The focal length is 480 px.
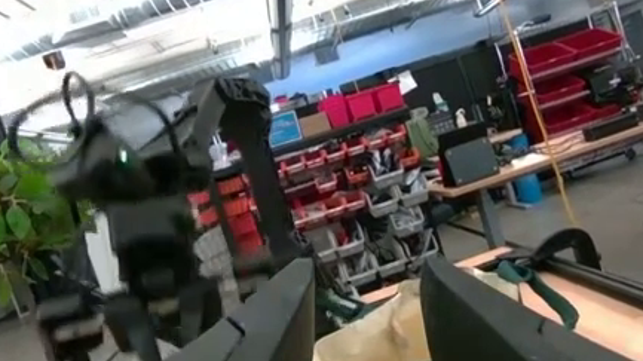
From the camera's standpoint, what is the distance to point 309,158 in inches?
92.97

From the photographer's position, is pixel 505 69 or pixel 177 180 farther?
pixel 505 69

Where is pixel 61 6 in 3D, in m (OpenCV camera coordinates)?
(-1.935, -1.292, 3.577)

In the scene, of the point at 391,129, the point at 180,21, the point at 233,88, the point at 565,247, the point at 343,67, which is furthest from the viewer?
the point at 343,67

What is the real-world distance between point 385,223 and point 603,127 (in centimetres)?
119.7

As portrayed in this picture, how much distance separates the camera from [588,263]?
0.748m

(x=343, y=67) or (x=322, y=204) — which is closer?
(x=322, y=204)

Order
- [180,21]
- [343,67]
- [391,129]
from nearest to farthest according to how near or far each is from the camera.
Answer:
1. [391,129]
2. [180,21]
3. [343,67]

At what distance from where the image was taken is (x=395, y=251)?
7.598 feet

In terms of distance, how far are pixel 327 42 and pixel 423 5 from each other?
103.2cm

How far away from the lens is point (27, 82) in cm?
415.8

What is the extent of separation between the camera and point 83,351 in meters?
0.376

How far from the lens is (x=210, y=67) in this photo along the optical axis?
4784 millimetres

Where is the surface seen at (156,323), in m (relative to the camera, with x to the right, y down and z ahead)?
(-0.128, 0.111, 0.369)

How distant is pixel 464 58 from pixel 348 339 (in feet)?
15.200

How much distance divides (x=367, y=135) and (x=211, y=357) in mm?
2243

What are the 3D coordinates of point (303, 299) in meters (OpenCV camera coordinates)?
(-0.003, 0.021, 0.084)

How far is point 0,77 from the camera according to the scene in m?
4.014

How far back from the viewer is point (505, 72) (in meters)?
4.529

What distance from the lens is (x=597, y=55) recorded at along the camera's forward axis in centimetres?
428.1

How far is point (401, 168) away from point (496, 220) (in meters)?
0.679

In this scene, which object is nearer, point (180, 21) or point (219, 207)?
point (219, 207)

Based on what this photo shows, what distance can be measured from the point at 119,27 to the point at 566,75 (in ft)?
12.702
